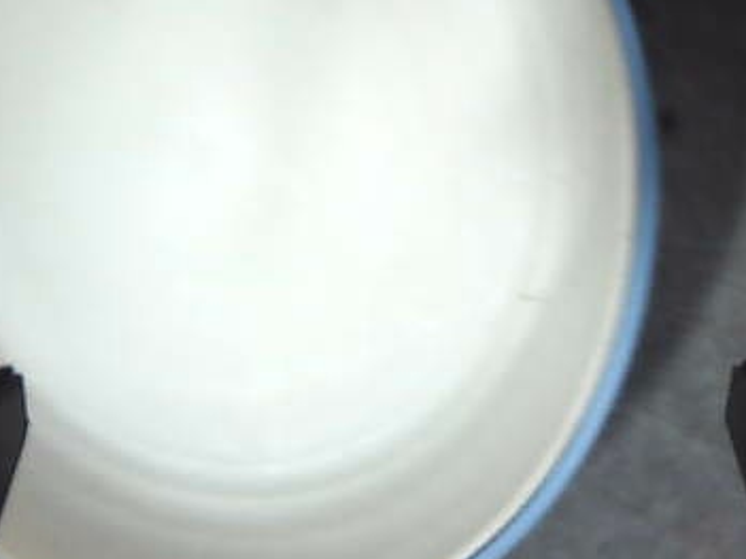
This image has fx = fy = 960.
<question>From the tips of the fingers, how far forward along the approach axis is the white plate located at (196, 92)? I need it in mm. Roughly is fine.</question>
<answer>106</answer>
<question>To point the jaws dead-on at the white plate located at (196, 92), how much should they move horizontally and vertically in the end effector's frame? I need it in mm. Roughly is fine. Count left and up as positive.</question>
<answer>[+42, +8]</answer>
